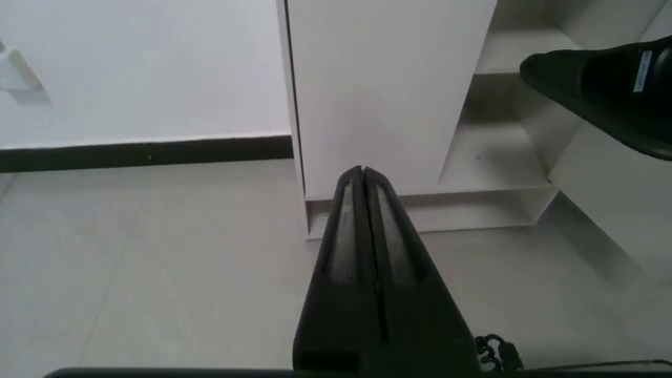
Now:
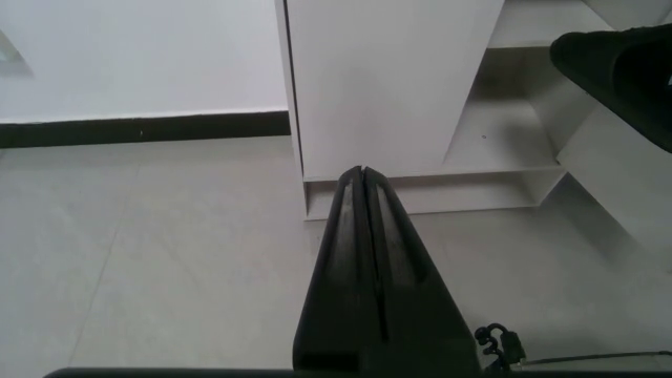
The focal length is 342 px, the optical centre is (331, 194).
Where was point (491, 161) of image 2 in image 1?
[486, 180]
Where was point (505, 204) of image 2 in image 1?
[501, 223]
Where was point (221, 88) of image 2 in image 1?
[227, 114]
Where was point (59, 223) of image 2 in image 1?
[67, 242]
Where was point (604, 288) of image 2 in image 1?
[602, 304]
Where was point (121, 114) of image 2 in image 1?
[131, 139]
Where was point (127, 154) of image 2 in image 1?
[135, 177]
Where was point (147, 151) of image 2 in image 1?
[155, 174]
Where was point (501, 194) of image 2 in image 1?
[497, 214]
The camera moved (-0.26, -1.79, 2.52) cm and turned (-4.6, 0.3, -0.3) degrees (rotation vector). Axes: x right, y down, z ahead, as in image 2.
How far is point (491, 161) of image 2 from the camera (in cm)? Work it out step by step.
In image 1: (486, 180)
Lens distortion: small
Corrected for the turn = (486, 180) rotated by (4.6, -0.3, 0.3) degrees = (485, 153)
Disparity in y = 153 − 161 = -8 px, too small to triangulate
Depth ≈ 68.1 cm
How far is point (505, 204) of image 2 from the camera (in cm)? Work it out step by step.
In image 1: (501, 223)
Lens distortion: small
Corrected for the turn = (501, 223) rotated by (4.6, -0.3, 0.3) degrees = (498, 196)
Disparity in y = 196 − 204 = -8 px, too small to triangulate
Depth ≈ 80.3 cm
